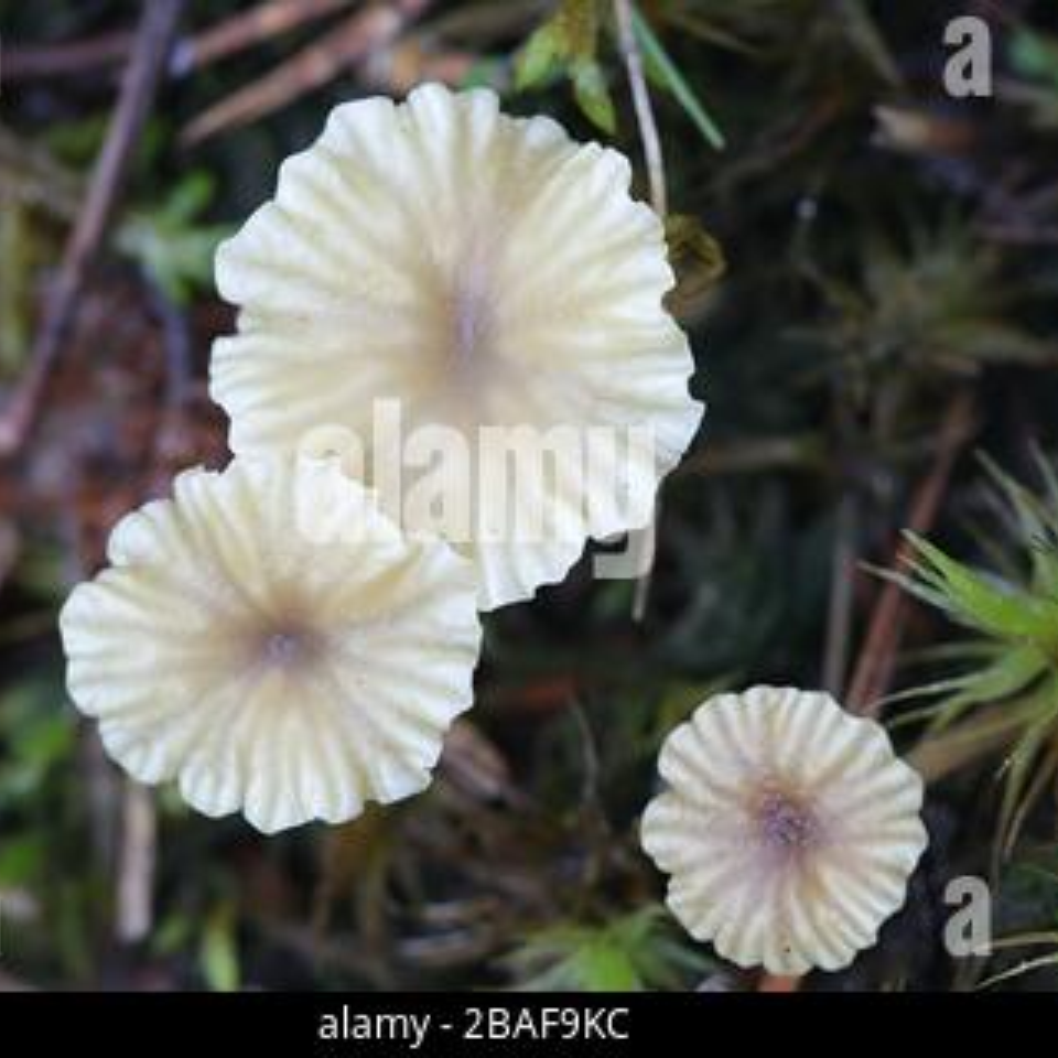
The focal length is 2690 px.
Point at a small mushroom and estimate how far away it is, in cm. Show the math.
Location: (464, 325)
Opposite edges: (285, 166), (649, 497)
Span in pixels = √((649 - 285)² + (497 - 166)²) = 492 px
True span ≈ 1.9 cm
Depth = focal length × true span / span in pixels = 2690 × 1.9 / 492 = 10.4 cm
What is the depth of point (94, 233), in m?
0.13
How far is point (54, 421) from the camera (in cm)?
13.4
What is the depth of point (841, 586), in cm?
12.4
